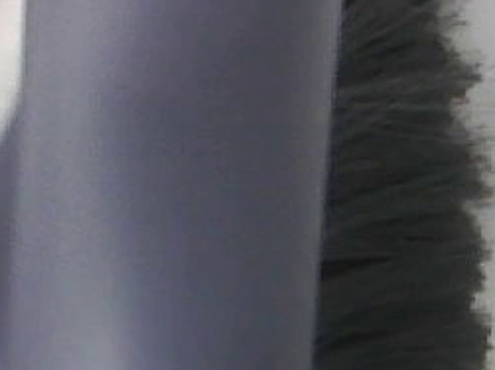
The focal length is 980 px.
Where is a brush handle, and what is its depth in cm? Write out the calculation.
Position in the image: (184, 6)
Endpoints: (8, 347), (307, 364)
Size in pixels = sqrt((307 - 8)**2 + (364 - 347)**2) = 299 px
Physical size ~ 2.9 cm
Depth = focal length * physical size / size in pixels = 980 * 2.9 / 299 = 9.5 cm
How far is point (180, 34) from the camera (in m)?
0.089
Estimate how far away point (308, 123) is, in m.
0.094
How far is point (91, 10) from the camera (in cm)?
9.1
